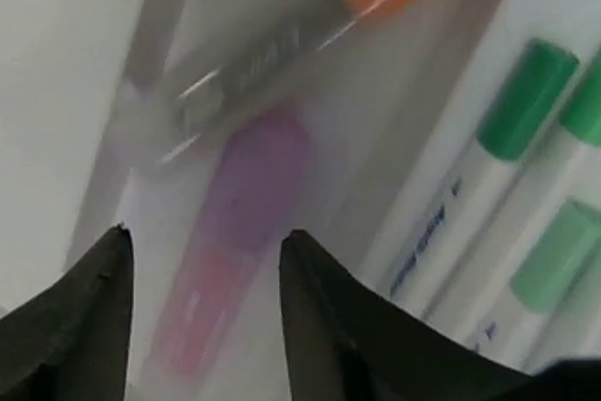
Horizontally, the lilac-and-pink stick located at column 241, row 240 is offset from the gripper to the right.
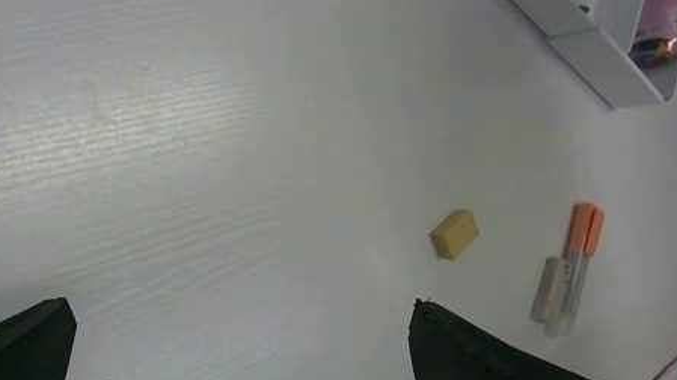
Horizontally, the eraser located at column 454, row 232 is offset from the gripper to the right.
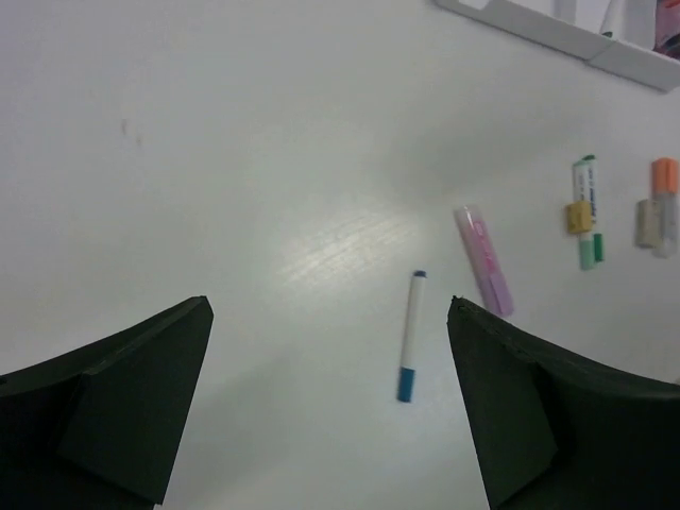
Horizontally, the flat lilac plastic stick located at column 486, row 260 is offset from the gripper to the right.
